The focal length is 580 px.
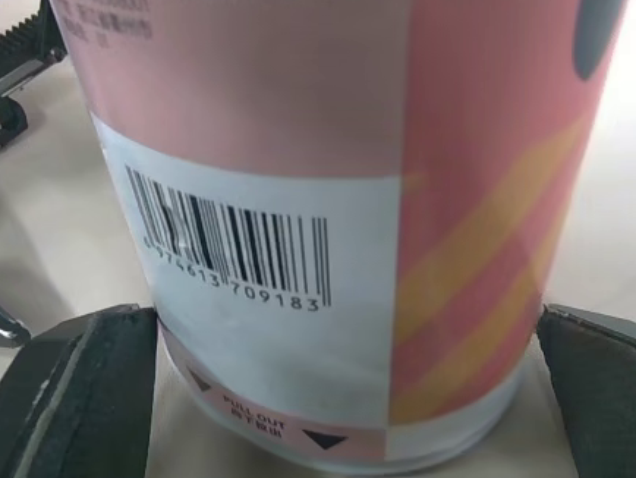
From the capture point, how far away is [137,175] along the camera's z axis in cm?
6.4

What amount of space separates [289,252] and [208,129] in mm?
14

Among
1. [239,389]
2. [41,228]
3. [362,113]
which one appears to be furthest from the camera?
[41,228]

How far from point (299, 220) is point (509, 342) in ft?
0.123

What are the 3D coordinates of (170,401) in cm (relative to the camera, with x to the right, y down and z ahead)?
(-2.6, 2.9, 10.0)

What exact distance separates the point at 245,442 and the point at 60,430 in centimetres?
4.1

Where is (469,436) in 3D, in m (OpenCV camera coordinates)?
(0.023, 0.031, 0.089)

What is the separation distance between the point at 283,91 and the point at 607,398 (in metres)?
0.060

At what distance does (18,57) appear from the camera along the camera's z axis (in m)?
0.166

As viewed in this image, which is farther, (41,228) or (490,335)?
(41,228)

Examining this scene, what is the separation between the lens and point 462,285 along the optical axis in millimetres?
64

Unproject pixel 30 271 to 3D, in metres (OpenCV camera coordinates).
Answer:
(-0.065, 0.008, 0.128)

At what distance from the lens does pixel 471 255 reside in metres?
0.062

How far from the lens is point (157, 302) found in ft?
0.264

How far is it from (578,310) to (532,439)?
0.072 feet

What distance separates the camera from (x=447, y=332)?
0.223 feet

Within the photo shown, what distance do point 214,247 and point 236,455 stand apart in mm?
46

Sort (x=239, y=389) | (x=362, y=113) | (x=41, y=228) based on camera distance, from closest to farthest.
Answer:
(x=362, y=113) < (x=239, y=389) < (x=41, y=228)

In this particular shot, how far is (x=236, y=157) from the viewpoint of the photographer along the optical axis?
0.181ft

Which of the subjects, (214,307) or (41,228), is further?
(41,228)

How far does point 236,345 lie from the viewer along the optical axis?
7.1 cm

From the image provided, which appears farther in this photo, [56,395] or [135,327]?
[135,327]

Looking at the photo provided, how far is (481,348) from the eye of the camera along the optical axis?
73 millimetres
